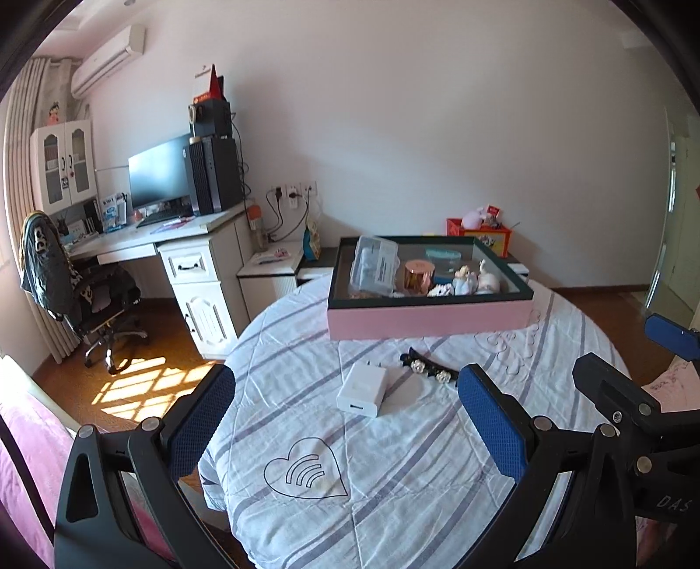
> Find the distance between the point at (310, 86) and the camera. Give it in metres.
About 1.126 metres from the camera.
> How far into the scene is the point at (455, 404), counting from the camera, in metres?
Around 0.232 metres.
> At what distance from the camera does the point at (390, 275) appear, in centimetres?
Roughly 35.7 centimetres.
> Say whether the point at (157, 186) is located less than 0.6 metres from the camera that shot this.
no
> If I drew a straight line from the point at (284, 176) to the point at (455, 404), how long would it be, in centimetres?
Close to 141.3 centimetres.
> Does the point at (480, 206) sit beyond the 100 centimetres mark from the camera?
yes
